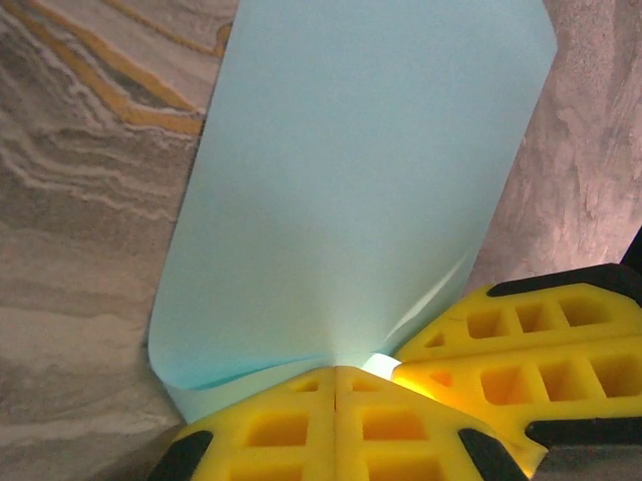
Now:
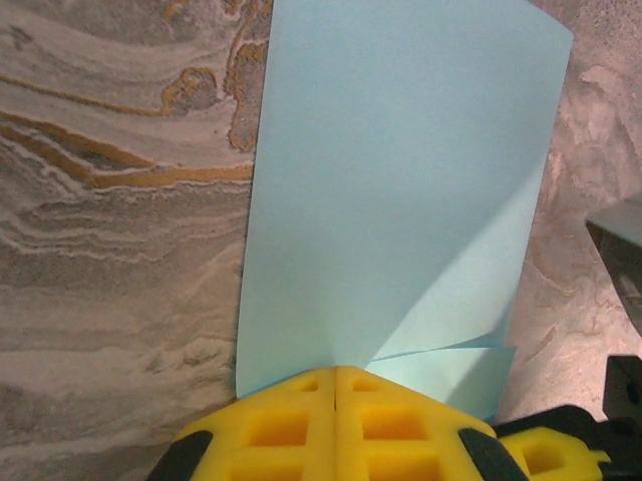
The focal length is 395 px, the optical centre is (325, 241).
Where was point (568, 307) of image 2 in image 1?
hidden
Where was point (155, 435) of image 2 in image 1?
[138, 422]
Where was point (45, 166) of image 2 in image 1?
[75, 83]
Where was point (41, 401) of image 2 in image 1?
[16, 372]
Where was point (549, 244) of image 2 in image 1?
[508, 263]
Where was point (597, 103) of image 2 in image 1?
[563, 141]
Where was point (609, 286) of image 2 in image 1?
hidden
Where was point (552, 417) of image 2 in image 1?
moved
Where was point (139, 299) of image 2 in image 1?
[150, 262]
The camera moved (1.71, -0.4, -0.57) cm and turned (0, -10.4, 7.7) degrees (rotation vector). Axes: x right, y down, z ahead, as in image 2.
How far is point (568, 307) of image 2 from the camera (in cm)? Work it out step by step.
In image 1: hidden, so can't triangulate
Estimated depth ~ 16.9 cm
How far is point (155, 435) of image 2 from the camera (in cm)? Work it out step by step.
In image 1: (138, 422)
Lens distortion: small
With the camera's turn undone = (138, 422) rotated by (0, 10.4, -7.7) degrees = (243, 429)
Shift in x = 243 - 155 = 88 px
Pixels from centre = 243 - 325 = -82 px
Depth = (focal length * move right - pixels from centre * move ahead) / shift = (395 * 1.71 - (-82) * (-0.57)) / 88 = (675.45 - 46.74) / 88 = 628.71 / 88 = 7.1 cm
